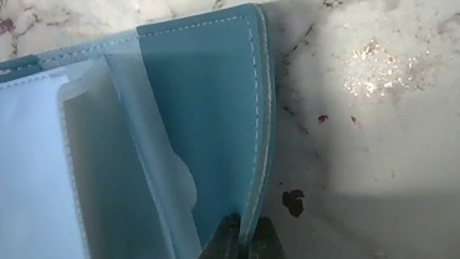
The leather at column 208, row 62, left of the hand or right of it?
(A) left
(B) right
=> A
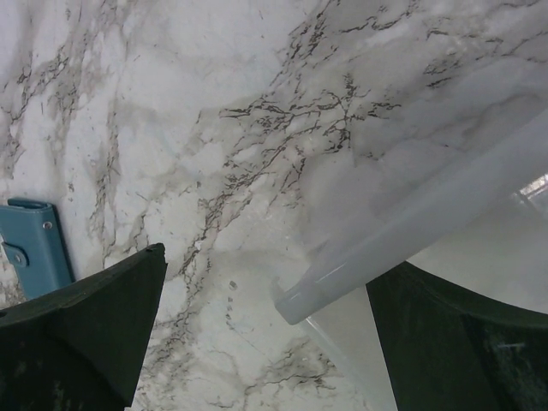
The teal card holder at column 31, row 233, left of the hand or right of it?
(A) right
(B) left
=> B
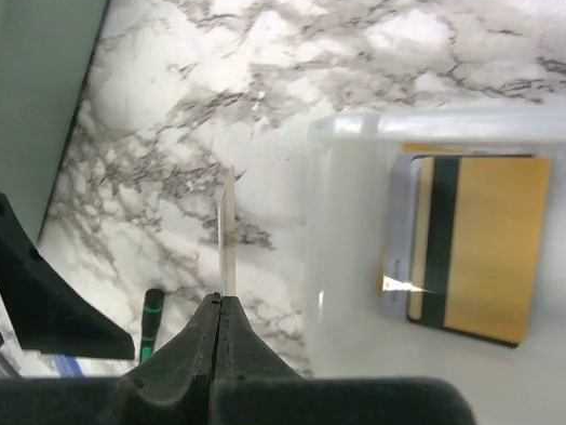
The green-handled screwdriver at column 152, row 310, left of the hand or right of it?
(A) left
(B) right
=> A
